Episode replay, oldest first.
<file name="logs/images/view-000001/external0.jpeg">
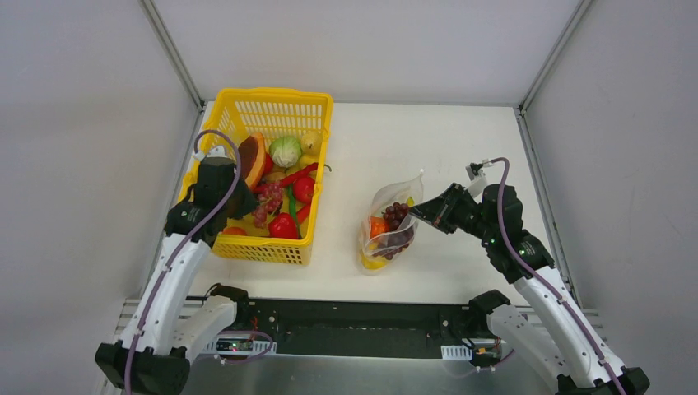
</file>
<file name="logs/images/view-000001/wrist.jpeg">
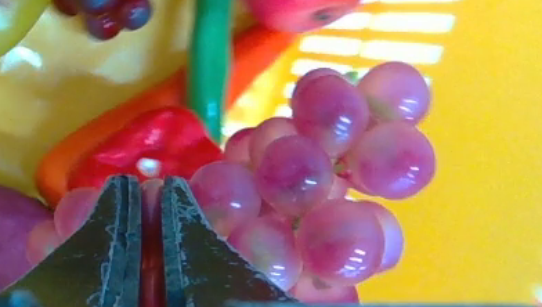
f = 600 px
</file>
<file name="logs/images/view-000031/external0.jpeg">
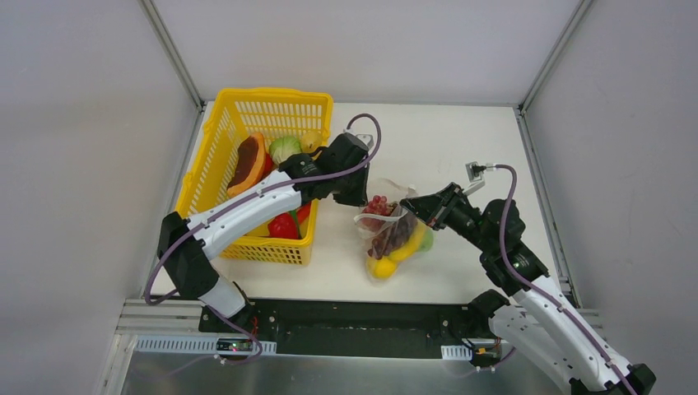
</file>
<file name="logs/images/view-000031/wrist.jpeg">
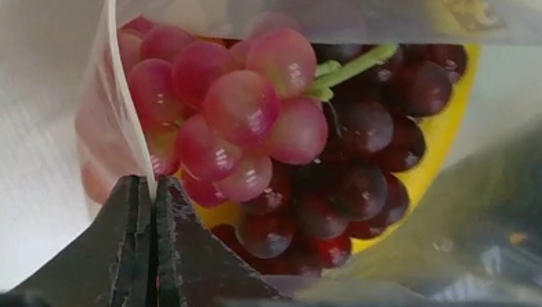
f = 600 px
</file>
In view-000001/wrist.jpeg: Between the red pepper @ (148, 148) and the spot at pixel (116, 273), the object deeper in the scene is the red pepper @ (148, 148).
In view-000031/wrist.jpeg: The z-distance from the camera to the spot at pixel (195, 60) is 18 centimeters.
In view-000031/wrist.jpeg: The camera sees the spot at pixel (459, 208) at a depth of 47 centimeters.
